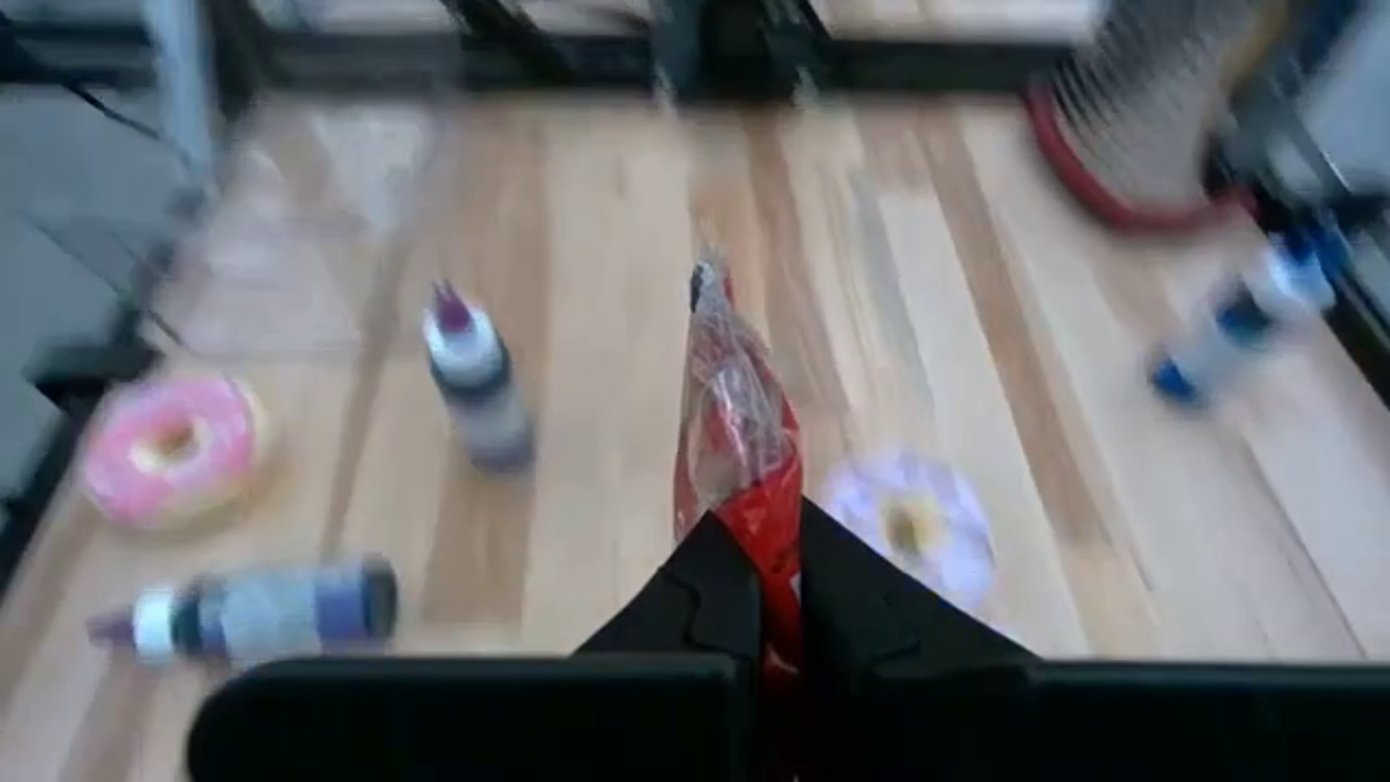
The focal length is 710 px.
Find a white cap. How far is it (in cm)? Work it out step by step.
Position in the image: (157, 607)
Endpoints: (157, 587), (157, 663)
Size in pixels = 663 − 587 = 76 px
Real size ≈ 3.1 cm
Distance = focal length × real size / size in pixels = 710 × 3.1 / 76 = 29.0 cm
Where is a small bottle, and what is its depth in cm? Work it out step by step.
Position in the image: (470, 361)
Endpoints: (441, 388), (509, 365)
Size in pixels = √((509 − 441)² + (388 − 365)²) = 72 px
Real size ≈ 3.1 cm
Distance = focal length × real size / size in pixels = 710 × 3.1 / 72 = 30.6 cm
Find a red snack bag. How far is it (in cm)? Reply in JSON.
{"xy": [741, 448], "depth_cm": 9.3}
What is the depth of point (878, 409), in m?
0.396
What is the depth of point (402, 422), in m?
0.379
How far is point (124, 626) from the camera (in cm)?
29.2
